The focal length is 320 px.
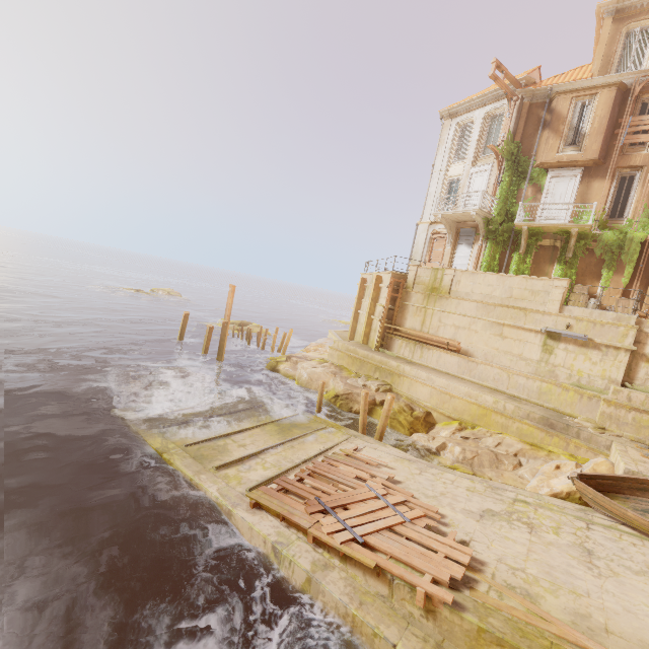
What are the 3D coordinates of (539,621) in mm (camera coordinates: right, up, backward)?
(3678, -5063, -5539)

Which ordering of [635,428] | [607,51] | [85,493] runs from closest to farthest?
[85,493]
[635,428]
[607,51]

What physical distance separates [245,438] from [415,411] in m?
8.38

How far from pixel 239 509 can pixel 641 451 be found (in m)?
13.0

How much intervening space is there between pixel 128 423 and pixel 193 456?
345 centimetres

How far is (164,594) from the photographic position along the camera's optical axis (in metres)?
6.70

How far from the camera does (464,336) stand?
17281mm

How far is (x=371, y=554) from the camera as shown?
21.9 ft

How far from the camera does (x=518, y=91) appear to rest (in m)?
20.0

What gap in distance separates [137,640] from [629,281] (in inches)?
944

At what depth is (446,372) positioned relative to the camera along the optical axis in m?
17.5

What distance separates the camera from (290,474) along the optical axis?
10273mm

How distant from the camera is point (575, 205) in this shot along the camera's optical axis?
18703 mm

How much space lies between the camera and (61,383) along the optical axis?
15.9 metres

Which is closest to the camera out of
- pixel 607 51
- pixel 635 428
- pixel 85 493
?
pixel 85 493

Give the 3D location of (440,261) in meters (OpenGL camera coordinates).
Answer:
(8.60, 4.70, -24.05)

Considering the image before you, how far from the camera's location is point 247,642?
620 cm

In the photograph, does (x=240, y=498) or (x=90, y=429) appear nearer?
(x=240, y=498)

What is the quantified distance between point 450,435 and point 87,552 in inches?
517

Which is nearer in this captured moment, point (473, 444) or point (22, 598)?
point (22, 598)

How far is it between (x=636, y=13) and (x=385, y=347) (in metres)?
22.3

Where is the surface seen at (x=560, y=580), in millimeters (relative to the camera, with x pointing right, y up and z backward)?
(4723, -5129, -6500)

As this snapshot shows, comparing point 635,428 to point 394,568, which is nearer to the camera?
point 394,568
